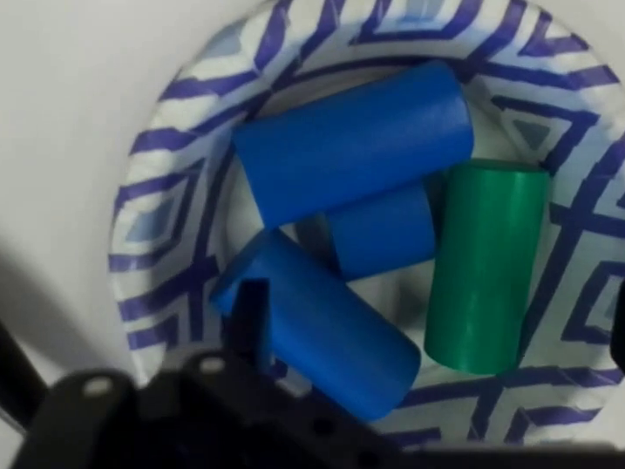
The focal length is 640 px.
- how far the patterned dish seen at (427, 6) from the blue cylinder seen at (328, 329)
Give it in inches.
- approximately 3.5 in
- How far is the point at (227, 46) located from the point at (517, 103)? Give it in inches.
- approximately 3.3 in
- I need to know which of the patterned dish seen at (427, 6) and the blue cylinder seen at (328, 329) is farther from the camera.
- the blue cylinder
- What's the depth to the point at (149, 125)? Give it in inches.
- approximately 6.3 in
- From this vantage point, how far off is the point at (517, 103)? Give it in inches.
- approximately 7.1 in
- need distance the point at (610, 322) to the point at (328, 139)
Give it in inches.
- approximately 3.9 in
